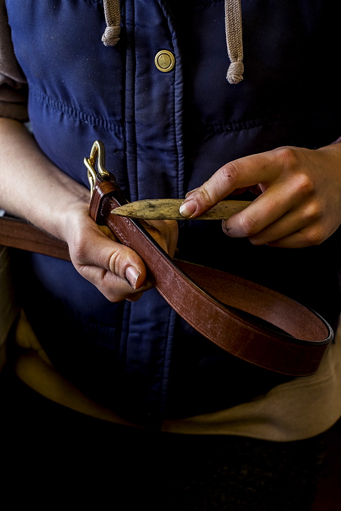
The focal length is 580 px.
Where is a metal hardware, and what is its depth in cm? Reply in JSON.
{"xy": [100, 164], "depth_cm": 42.2}
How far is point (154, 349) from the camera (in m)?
0.52
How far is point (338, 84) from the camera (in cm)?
47.4
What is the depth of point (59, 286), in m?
0.54
